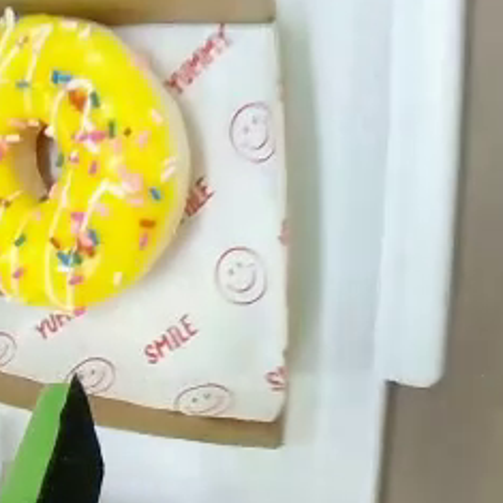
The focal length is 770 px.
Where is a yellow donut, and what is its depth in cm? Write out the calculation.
Pixel: (58, 247)
Edge pixels: (34, 305), (78, 20)
Apparent size = √((78 - 34)² + (305 - 20)²) = 288 px
True size ≈ 8.9 cm
Distance = focal length × true size / apparent size = 770 × 8.9 / 288 = 23.8 cm
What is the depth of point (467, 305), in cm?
21.8
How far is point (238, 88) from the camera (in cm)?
23.3
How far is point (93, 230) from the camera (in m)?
0.215
